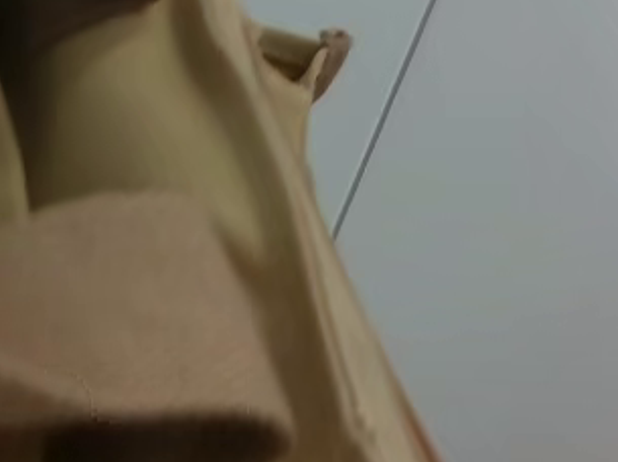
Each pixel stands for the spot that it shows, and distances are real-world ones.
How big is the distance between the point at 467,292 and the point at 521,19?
144 millimetres

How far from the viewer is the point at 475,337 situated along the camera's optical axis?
59.1 centimetres

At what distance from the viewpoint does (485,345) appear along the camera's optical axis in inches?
23.14

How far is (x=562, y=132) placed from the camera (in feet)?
1.970

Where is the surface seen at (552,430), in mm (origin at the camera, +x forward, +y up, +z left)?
(565, -90, -110)

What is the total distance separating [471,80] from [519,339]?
137 millimetres

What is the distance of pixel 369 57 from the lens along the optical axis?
0.657 metres

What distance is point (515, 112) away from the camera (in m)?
0.613

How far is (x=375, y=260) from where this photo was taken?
62.3cm

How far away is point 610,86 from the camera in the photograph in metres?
0.596

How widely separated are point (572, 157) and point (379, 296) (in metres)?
0.116

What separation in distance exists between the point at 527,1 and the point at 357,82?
98mm

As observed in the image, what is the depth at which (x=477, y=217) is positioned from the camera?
0.607 m

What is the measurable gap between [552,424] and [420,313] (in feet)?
0.272

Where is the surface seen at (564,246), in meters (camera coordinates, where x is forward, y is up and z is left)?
(0.585, -0.007, -0.120)

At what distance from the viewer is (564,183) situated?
1.946 ft

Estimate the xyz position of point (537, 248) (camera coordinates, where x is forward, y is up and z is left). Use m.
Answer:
(0.590, -0.008, -0.109)
